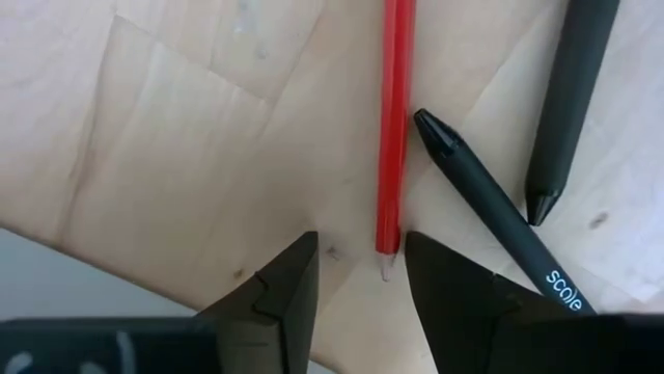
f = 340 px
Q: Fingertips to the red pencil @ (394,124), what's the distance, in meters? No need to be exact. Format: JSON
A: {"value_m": 0.04}
